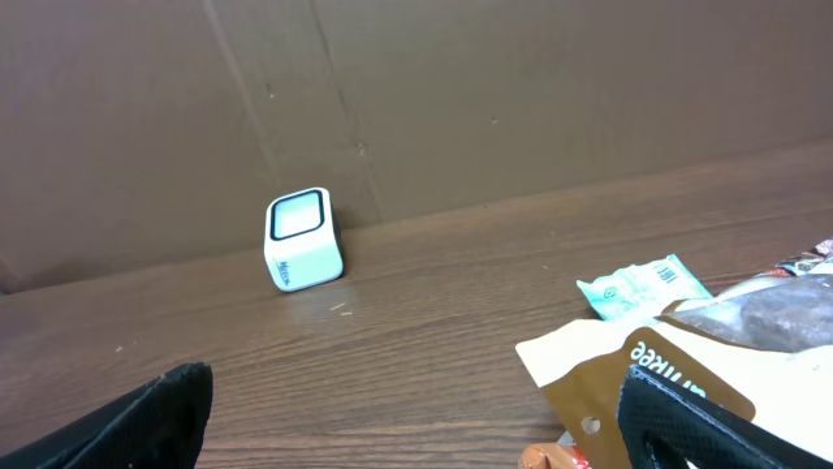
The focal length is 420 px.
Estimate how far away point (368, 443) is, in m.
0.305
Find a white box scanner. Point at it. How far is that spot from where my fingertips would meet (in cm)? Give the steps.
Where the fingertips would meet: at (411, 387), depth ~ 9.5 cm
White box scanner: at (302, 246), depth ~ 52.2 cm
Forward = object depth - fingertip depth = 52.2 - 9.5 = 42.7 cm
Right of the fingertips ~ -13.6 cm
Down from the fingertips ~ -1.7 cm
Distance = sqrt(forward**2 + right**2 + down**2) = sqrt(42.7**2 + (-13.6)**2 + (-1.7)**2) = 44.8 cm
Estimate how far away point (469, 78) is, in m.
0.563
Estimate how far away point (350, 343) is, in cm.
41.5
